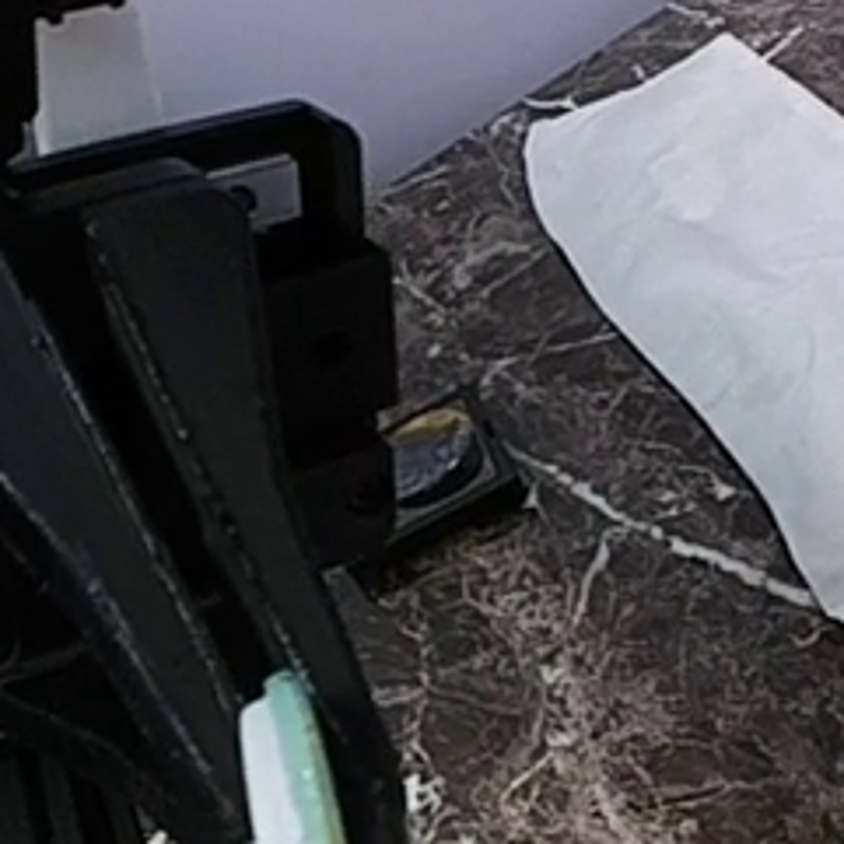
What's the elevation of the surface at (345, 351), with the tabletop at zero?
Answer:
It's 17.8cm up.
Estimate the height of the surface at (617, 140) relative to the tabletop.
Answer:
It's 2.2cm up.
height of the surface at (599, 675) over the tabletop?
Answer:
It's 0.0cm up.
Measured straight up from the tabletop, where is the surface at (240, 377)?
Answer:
Its height is 20.5cm.
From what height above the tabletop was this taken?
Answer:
It's 26.0cm up.
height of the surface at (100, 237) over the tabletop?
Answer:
Its height is 22.0cm.
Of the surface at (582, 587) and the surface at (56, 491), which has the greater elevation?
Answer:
The surface at (56, 491) is higher.
